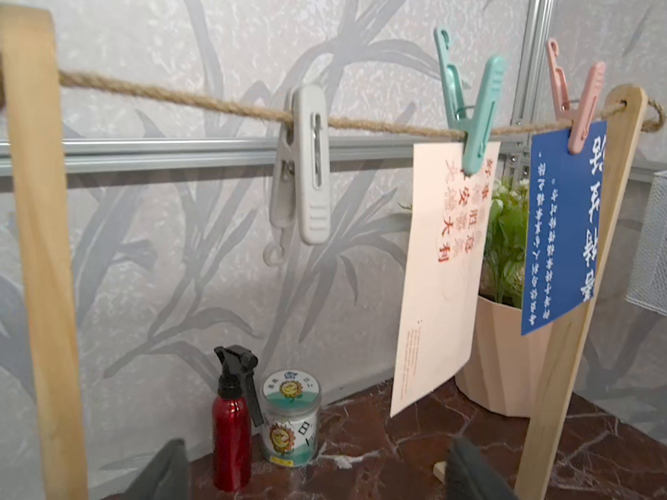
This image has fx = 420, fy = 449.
Locate the white clothespin with one point.
=> (305, 164)
Find a dark blue postcard. Give the pixel, then the depth in metres.
=> (560, 229), 0.327 metres
Locate a teal clothespin and estimate the distance from the camera (metres).
=> (482, 109), 0.222 metres
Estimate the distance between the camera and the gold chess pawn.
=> no gold chess pawn visible
What's the depth to the surface at (23, 129)?
=> 0.104 metres
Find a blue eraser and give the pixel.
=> not found
